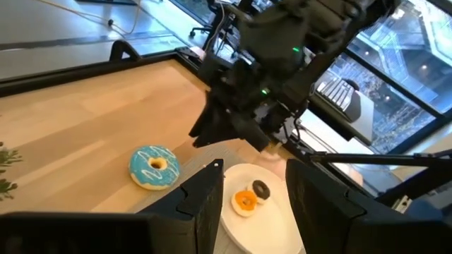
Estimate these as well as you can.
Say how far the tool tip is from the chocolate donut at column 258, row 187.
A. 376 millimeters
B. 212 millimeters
A. 376 millimeters
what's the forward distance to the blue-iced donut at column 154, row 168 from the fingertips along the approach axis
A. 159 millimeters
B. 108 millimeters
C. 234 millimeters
C. 234 millimeters
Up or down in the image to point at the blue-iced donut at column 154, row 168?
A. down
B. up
A. down
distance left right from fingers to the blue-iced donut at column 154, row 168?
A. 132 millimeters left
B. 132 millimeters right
A. 132 millimeters left
